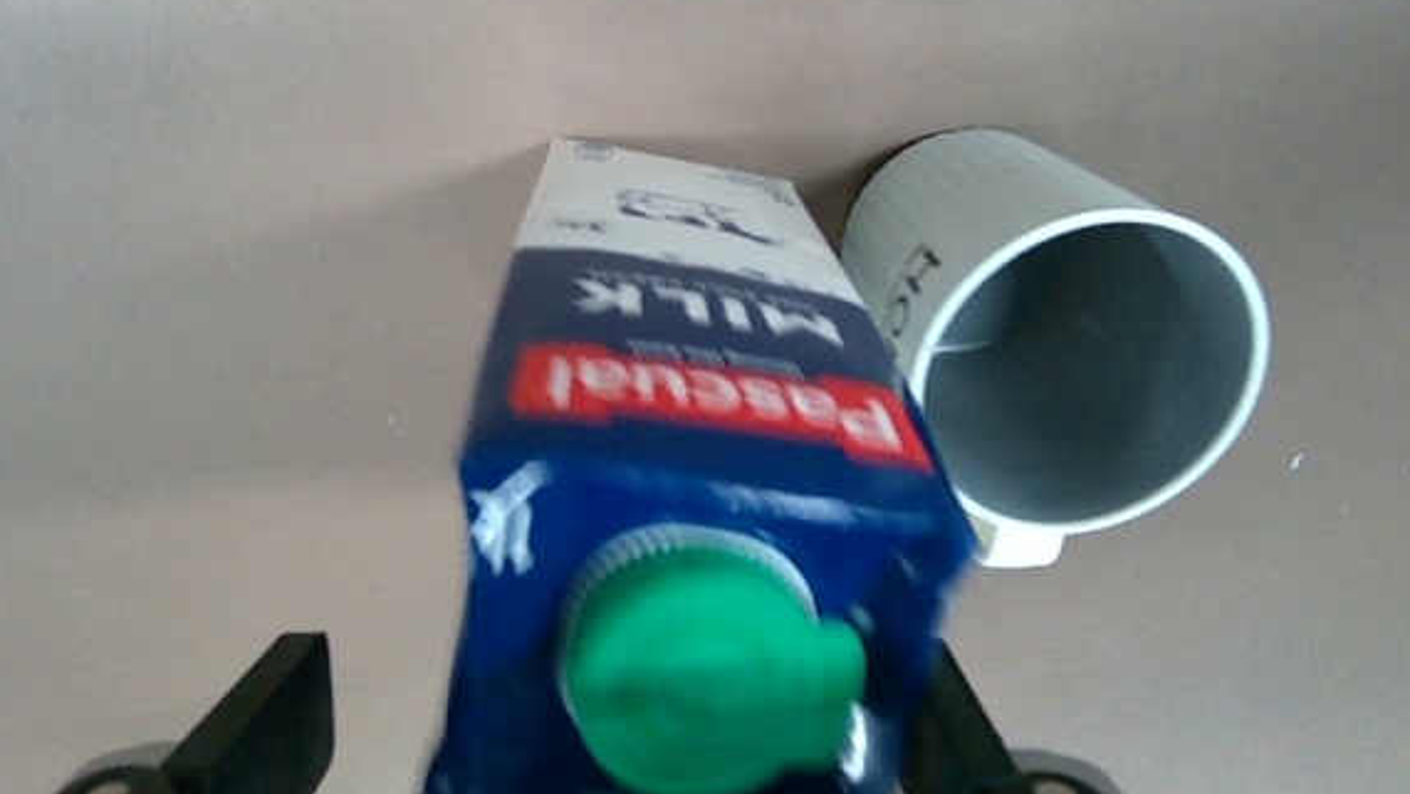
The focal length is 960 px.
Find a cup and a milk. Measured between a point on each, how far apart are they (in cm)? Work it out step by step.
Cup: at (1089, 345), depth ≈ 28.6 cm
Milk: at (691, 473), depth ≈ 11.8 cm
Offset across the image ≈ 12.3 cm
Depth offset = 28.6 − 11.8 = 16.8 cm
Distance = √(offset across the image² + depth offset²) = √(12.3² + 16.8²) = 20.8 cm
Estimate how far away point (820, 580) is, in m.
0.120
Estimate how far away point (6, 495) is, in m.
0.331
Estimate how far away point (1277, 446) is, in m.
0.341
